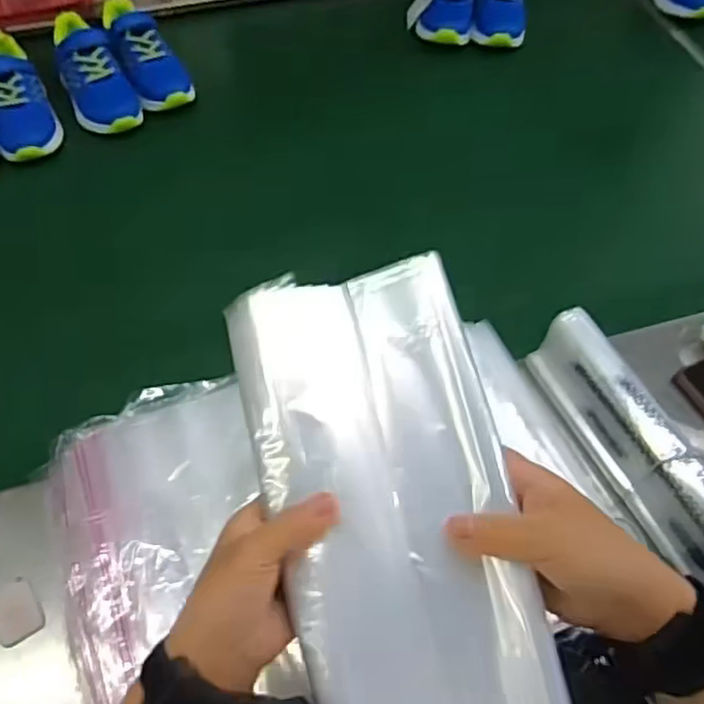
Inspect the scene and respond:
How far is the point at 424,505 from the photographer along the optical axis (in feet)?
1.159

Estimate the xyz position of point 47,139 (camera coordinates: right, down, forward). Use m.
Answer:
(-0.410, -0.274, 0.862)

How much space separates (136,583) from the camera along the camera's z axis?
1.430 ft

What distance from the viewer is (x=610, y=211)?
1171 millimetres

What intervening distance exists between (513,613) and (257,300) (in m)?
0.230

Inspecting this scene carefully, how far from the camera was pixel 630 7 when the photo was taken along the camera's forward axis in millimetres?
1155

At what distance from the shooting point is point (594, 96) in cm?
118.0

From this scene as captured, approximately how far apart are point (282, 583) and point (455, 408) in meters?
0.140

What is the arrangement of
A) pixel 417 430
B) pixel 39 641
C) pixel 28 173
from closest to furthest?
pixel 417 430 < pixel 39 641 < pixel 28 173

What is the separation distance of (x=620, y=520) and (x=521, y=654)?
320mm

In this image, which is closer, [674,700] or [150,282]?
[674,700]

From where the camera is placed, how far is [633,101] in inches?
45.06

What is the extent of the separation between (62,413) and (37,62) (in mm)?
590

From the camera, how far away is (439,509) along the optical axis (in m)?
0.352

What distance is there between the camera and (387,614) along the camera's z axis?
0.327m

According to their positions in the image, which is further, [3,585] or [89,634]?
[3,585]

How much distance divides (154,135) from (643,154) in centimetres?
78.5

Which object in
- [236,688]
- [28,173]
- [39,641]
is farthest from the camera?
[28,173]

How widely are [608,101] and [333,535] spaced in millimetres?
1067

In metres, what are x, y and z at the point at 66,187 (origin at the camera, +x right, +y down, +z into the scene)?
(-0.378, -0.207, 0.839)

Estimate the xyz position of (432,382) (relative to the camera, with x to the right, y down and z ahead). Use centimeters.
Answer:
(4.6, 2.1, 37.5)

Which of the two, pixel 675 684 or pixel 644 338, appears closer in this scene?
pixel 675 684

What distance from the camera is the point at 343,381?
372mm
